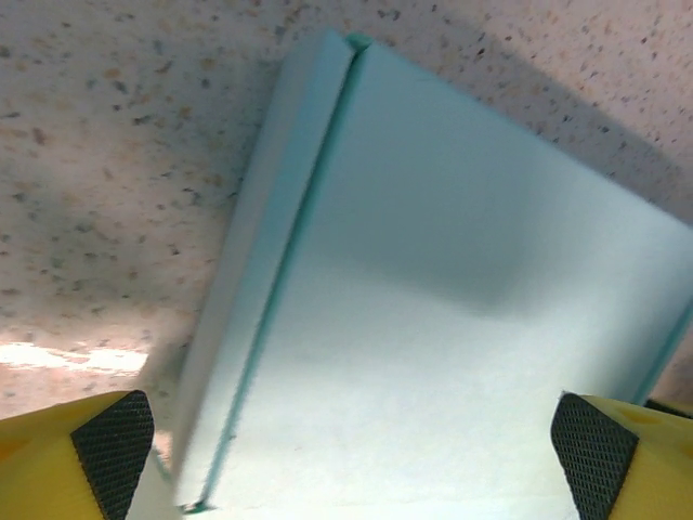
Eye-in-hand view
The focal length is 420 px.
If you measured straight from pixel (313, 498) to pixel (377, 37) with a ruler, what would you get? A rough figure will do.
12 cm
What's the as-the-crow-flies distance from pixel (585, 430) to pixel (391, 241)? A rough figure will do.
5 cm
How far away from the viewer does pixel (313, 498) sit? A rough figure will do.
10 cm
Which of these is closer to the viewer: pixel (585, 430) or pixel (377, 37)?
pixel (585, 430)
